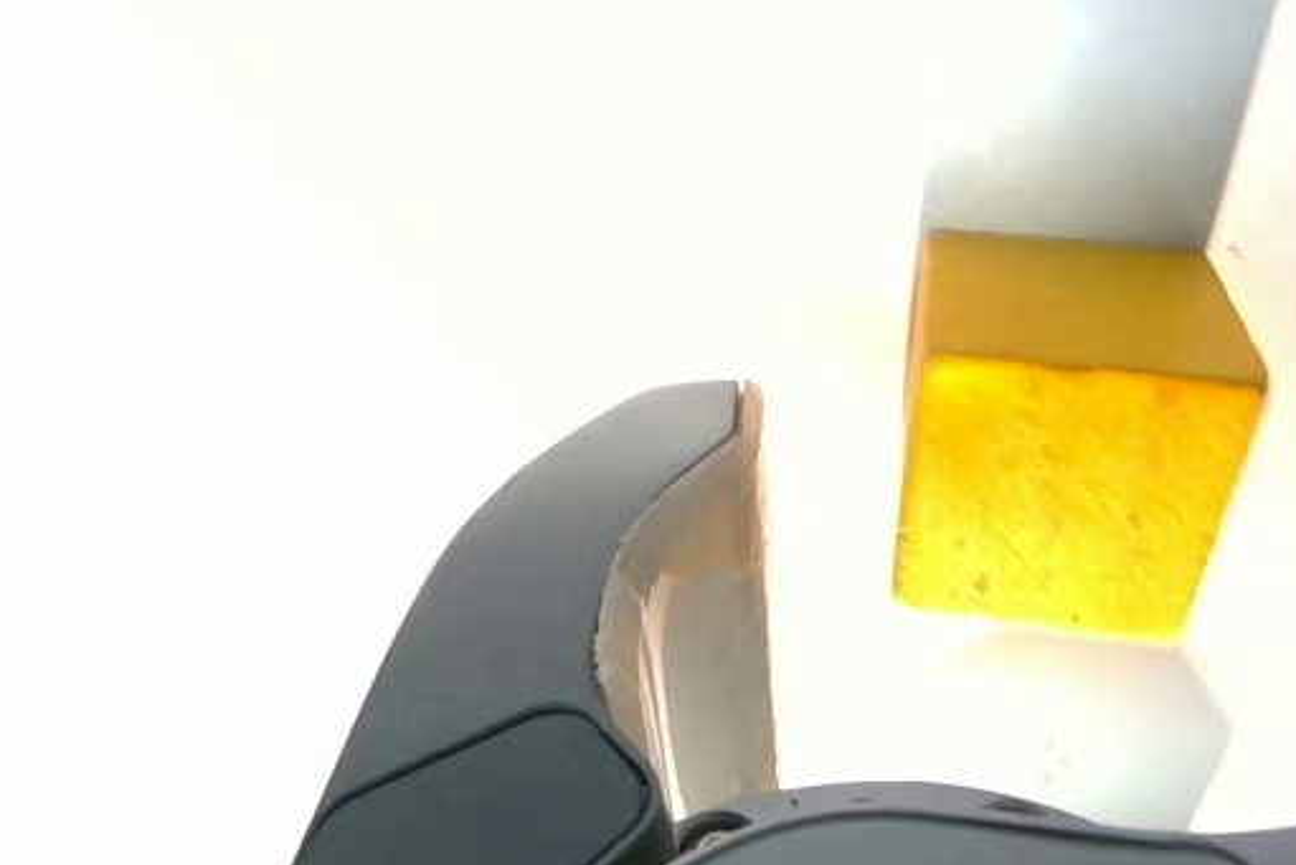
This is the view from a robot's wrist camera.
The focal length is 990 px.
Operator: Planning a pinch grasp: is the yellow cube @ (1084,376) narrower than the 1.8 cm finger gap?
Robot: nope
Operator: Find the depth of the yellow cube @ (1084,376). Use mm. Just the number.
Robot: 109
